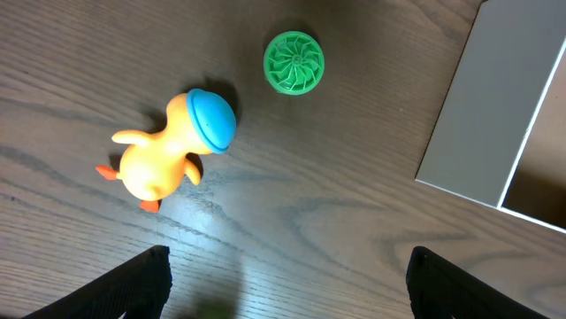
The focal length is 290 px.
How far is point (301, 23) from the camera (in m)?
0.258
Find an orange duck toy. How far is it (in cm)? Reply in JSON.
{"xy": [199, 132], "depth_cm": 21.1}
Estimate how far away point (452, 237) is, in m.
0.312
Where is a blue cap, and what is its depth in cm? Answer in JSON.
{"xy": [213, 118], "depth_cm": 21.5}
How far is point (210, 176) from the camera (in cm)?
26.7
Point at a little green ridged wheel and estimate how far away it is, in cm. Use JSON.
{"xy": [294, 58], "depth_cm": 23.5}
